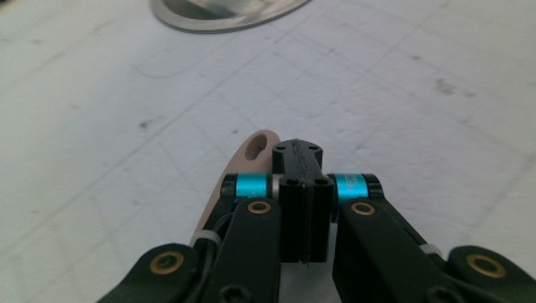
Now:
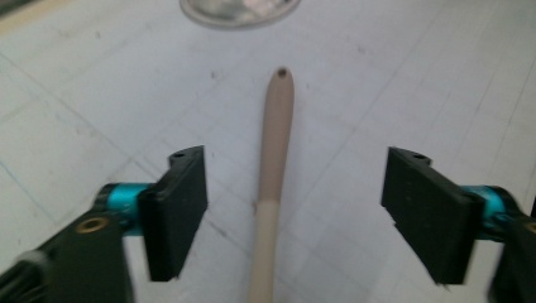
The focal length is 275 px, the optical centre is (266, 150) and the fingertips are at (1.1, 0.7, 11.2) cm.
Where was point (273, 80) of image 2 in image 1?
[236, 160]
